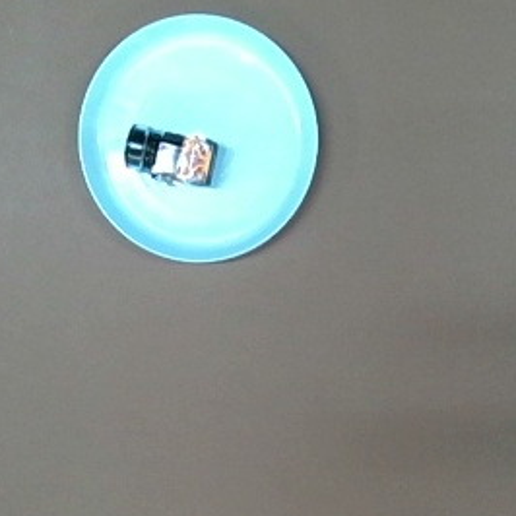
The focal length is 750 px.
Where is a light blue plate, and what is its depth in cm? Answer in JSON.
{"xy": [191, 74], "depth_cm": 57.8}
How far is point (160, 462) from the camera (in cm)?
63.9
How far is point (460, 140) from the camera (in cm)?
58.4
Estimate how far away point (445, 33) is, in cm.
57.1
